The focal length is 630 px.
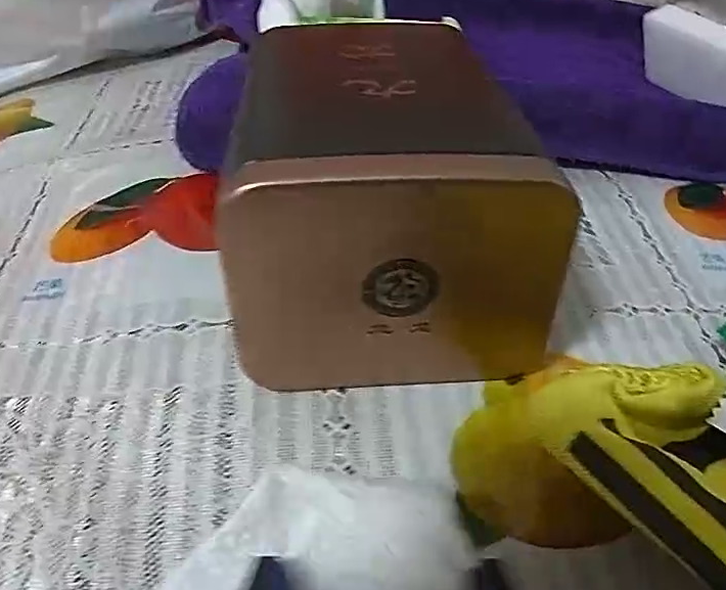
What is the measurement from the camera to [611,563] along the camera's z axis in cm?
12.4

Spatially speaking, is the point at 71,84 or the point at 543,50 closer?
the point at 71,84

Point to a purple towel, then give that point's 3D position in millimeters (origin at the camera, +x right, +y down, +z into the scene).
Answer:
(592, 87), at (95, -92, 246)

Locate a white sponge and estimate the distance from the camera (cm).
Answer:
[710,56], 30.2 cm

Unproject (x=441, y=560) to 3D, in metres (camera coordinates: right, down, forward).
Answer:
(0.015, 0.050, 0.110)

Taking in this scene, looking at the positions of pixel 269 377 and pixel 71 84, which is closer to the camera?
pixel 269 377

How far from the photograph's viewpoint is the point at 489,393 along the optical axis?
0.166m

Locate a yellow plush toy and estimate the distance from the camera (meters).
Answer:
(725, 527), 0.089 meters

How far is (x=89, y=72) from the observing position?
0.371 meters

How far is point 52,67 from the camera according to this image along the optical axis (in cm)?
35.3

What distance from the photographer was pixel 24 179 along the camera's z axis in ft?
0.862

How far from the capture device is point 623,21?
16.21 inches

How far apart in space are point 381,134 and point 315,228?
28mm

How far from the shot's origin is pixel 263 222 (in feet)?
0.433

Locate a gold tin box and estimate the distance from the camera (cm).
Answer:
[398, 220], 13.5 cm

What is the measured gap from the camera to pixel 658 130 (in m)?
0.251

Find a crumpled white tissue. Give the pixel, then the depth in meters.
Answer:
(357, 557), 0.109 meters

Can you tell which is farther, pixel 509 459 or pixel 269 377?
pixel 269 377

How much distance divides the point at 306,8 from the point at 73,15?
0.156 m

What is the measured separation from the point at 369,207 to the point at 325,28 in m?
0.111

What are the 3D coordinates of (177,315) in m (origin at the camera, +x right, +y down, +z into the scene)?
(-0.057, 0.005, 0.187)

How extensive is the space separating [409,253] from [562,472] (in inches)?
2.30
